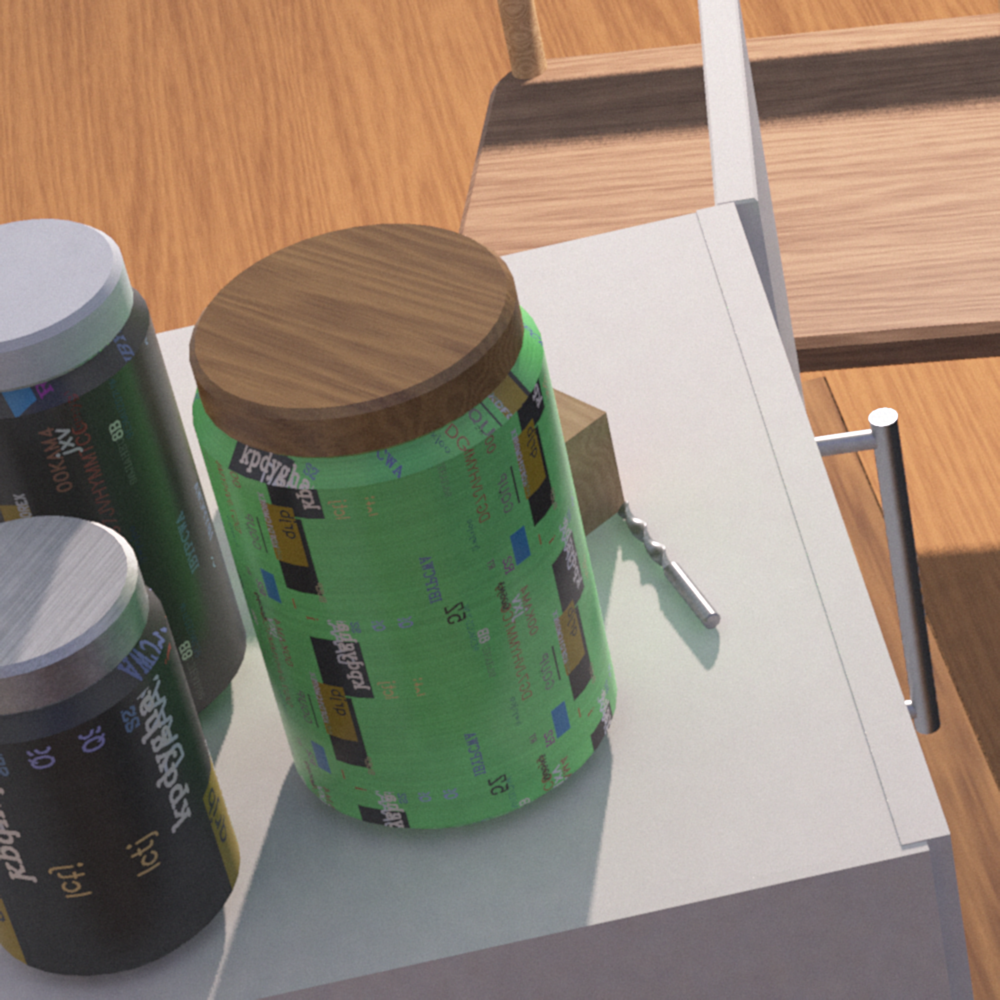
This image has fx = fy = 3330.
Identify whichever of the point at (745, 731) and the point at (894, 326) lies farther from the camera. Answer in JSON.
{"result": "point at (894, 326)"}

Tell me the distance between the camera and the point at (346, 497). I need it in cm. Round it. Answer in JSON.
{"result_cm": 80}

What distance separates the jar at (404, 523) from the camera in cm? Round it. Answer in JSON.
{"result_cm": 80}

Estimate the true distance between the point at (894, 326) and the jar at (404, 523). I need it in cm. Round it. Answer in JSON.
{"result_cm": 148}

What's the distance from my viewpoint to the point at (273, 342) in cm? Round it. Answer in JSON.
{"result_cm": 81}

